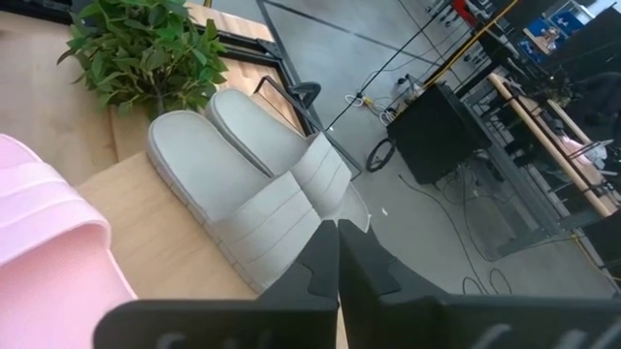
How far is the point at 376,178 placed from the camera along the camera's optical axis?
2210 mm

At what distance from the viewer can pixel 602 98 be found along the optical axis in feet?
8.330

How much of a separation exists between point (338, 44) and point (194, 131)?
10.044ft

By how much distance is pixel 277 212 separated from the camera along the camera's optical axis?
0.308 m

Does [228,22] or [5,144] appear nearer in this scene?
[5,144]

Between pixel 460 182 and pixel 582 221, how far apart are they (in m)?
0.902

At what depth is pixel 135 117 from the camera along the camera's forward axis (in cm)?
49.2

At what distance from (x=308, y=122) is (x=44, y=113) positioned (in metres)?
0.479

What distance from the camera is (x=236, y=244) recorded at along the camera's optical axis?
0.967ft

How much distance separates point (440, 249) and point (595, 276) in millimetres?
2617

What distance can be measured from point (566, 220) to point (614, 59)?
1570mm

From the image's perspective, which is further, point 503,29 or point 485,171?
point 485,171

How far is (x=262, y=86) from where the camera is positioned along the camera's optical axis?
74.5 centimetres

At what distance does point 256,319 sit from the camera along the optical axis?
3.5 centimetres

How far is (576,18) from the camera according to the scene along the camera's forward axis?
10.144 feet

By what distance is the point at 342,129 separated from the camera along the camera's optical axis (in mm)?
2303

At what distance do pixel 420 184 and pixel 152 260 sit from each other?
8.009 ft

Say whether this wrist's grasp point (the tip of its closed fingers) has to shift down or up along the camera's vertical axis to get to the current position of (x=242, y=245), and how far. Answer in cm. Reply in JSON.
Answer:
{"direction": "down", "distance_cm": 4.9}

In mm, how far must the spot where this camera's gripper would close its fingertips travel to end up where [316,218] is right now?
227

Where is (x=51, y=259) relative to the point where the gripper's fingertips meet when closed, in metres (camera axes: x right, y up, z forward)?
(-0.191, -0.041, 0.108)

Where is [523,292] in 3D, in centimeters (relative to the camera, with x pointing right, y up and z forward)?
(170.3, -94.0, 245.8)

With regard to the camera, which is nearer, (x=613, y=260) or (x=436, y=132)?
(x=436, y=132)

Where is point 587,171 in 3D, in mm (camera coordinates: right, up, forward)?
(1896, 20, 2105)

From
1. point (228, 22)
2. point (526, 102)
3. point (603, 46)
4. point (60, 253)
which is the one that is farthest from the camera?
point (603, 46)

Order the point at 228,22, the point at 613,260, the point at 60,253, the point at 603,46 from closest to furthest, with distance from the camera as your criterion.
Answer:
the point at 60,253
the point at 228,22
the point at 603,46
the point at 613,260

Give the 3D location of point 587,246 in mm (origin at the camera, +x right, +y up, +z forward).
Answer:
(3171, -828, 3522)

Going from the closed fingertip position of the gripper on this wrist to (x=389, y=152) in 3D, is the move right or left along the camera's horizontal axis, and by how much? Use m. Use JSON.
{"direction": "right", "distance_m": 0.599}
